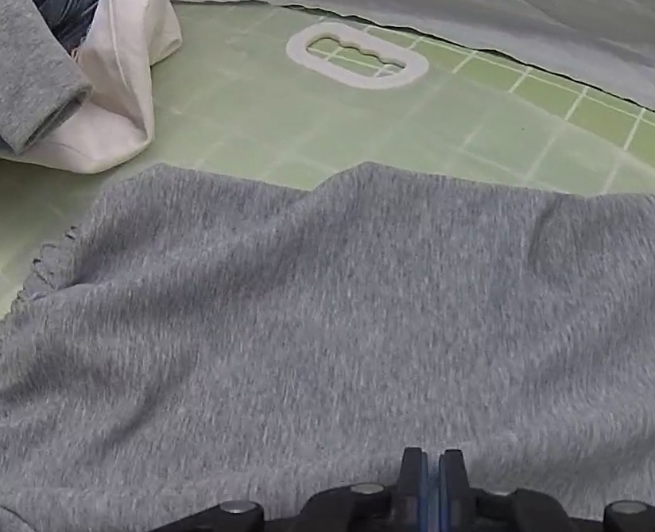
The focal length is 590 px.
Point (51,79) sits 9.5 in from the camera.
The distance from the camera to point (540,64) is 14.0 in.
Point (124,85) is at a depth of 12.1 in.
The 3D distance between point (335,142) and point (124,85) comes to 4.8 in.
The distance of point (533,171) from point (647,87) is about 5.0 in.
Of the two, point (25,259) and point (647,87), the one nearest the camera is point (25,259).
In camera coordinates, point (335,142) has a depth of 12.4 in.
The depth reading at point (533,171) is 11.4 in.
